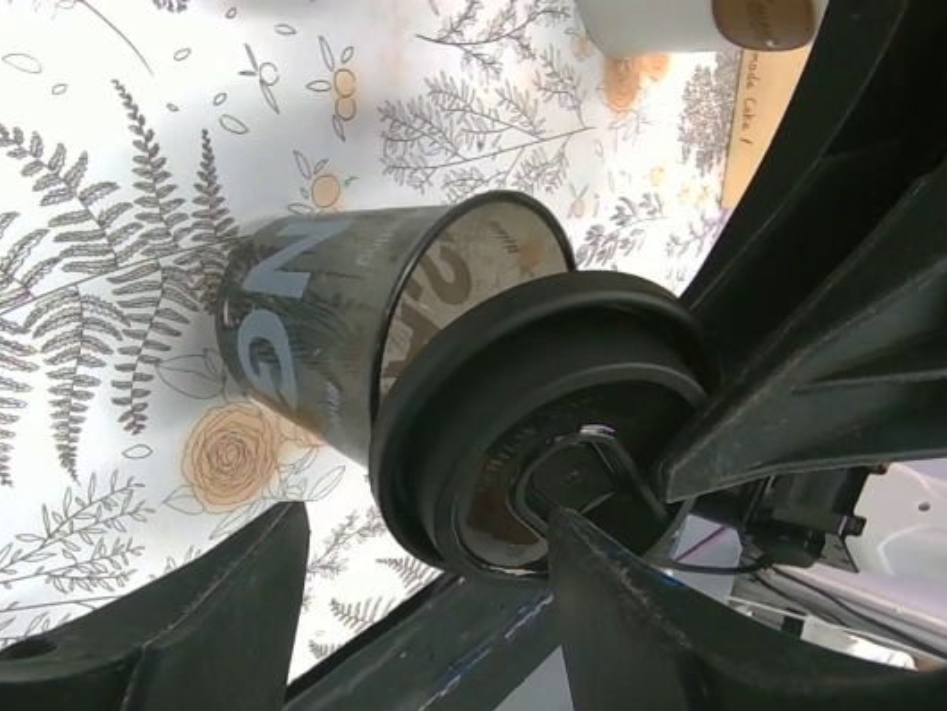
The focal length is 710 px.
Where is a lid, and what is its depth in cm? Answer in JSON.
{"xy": [543, 402], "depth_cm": 14.1}
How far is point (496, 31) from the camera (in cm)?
29.0
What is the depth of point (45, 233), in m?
0.184
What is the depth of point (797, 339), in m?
0.147
